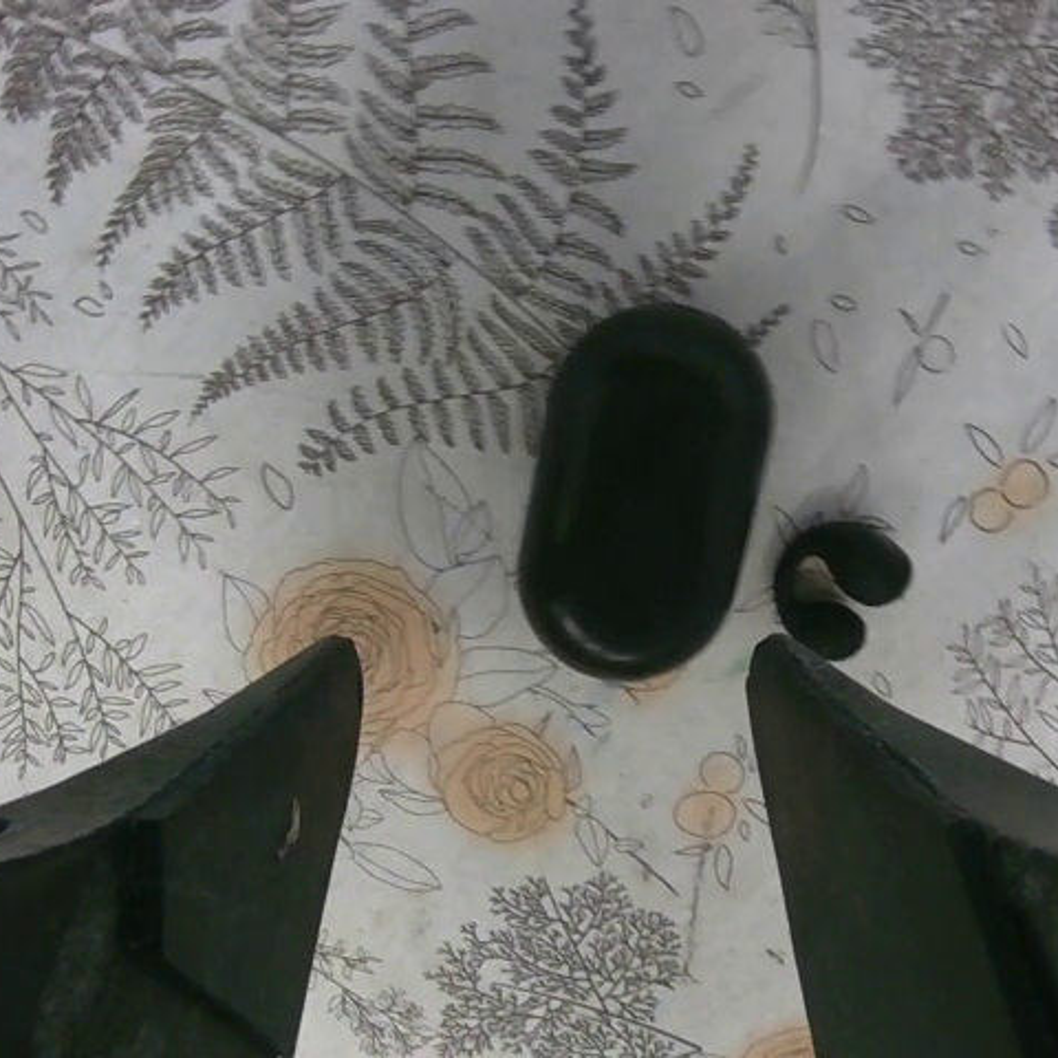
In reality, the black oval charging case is 39 millimetres wide.
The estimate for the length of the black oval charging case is 65 millimetres.
